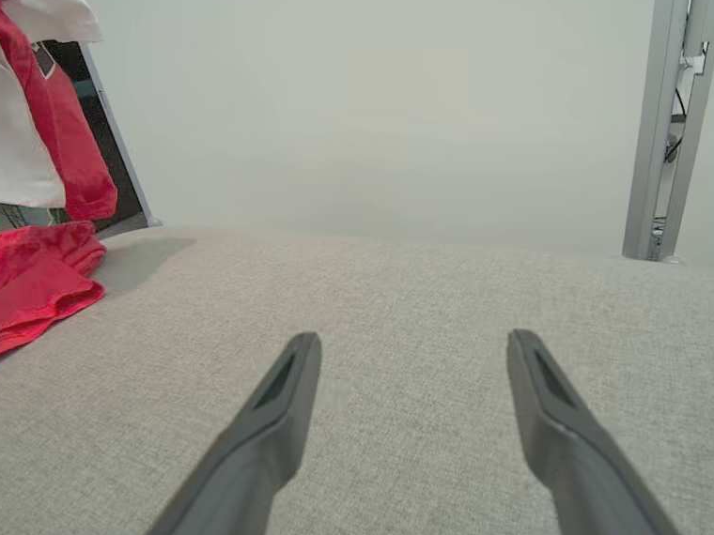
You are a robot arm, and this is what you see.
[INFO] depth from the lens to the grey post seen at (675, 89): 19 in.
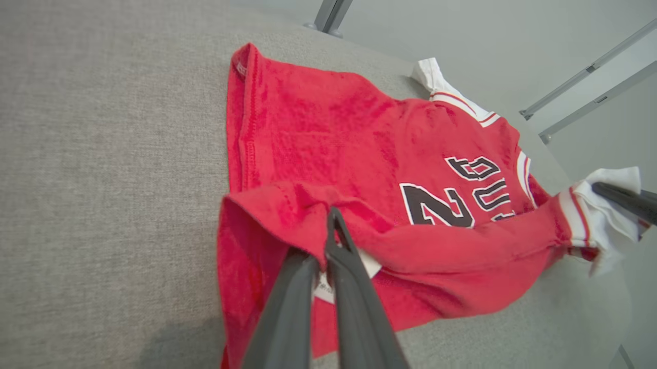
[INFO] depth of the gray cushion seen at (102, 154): 5 in.
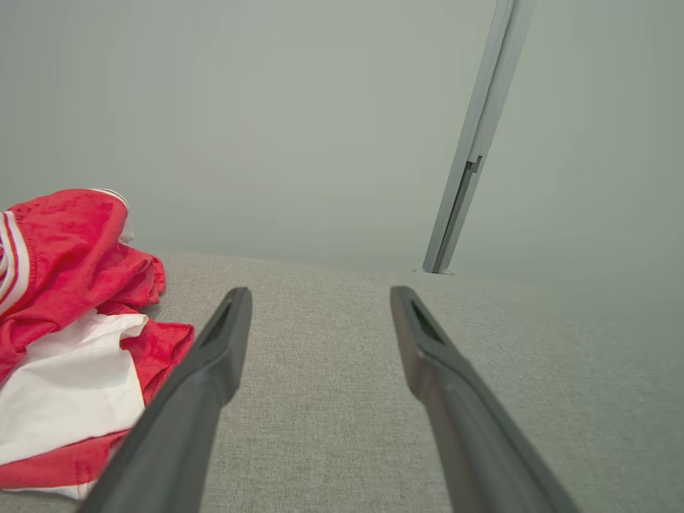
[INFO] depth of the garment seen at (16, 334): 8 in.
